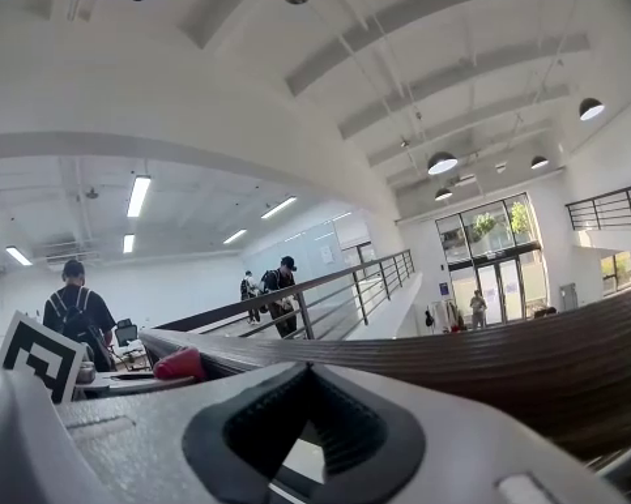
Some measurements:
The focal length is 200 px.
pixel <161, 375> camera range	0.15 meters
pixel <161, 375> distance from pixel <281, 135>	2.42 meters
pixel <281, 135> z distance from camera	2.07 meters
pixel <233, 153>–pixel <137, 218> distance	4.62 meters
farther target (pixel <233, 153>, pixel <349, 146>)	Pixel <349, 146>
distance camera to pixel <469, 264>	5.76 meters
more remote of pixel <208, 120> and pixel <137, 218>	Pixel <137, 218>
